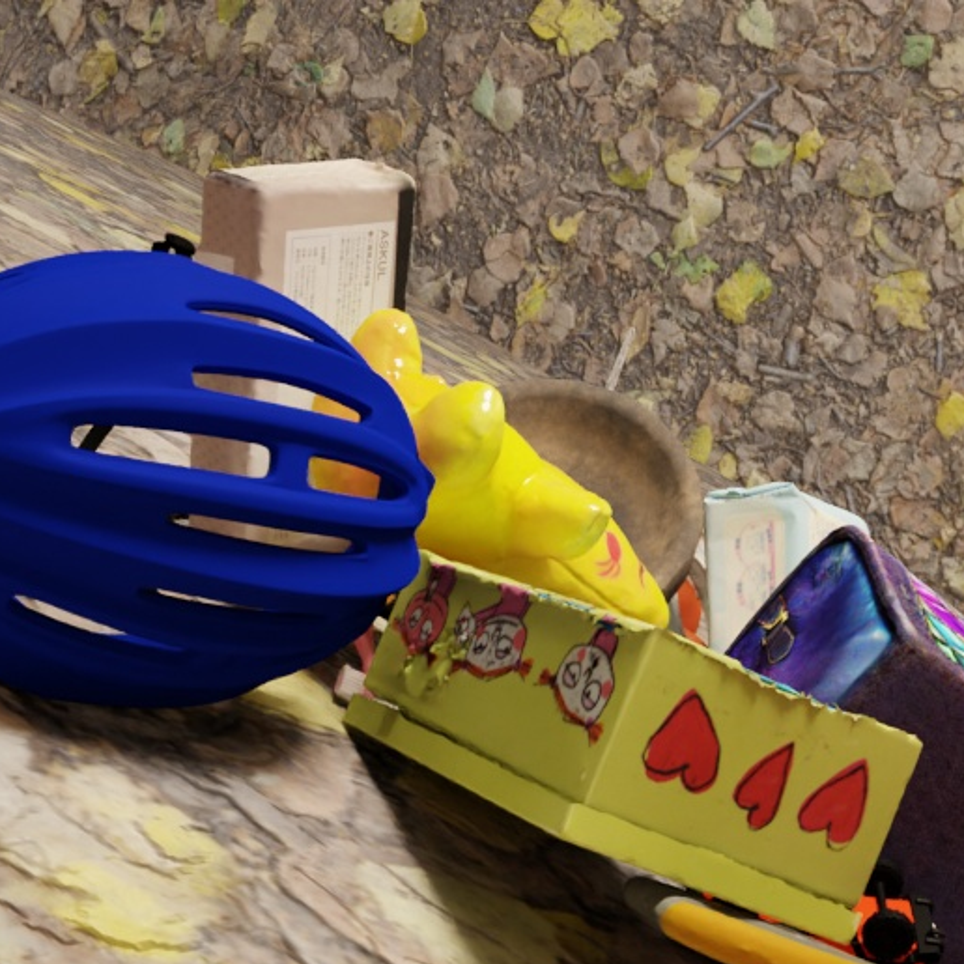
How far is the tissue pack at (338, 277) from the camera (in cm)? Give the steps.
Opposite edges: (319, 160), (270, 545)
Real size ≈ 17.4 cm
Size in the image = √((319 − 270)² + (545 − 160)²) = 388 px
Focal length ≈ 1710 px
Depth = focal length × real size ÷ size in the image = 1710 × 17.4 ÷ 388 = 76.7 cm
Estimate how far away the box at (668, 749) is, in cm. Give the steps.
Opposite edges: (373, 651), (884, 844)
Real size ≈ 20.0 cm
Size in the image = √((884 − 373)² + (844 − 651)²) = 546 px
Depth = focal length × real size ÷ size in the image = 1710 × 20.0 ÷ 546 = 62.6 cm
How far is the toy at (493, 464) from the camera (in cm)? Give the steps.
Opposite edges: (369, 315), (664, 626)
Real size ≈ 19.4 cm
Size in the image = √((664 − 369)² + (626 − 315)²) = 429 px
Depth = focal length × real size ÷ size in the image = 1710 × 19.4 ÷ 429 = 77.3 cm
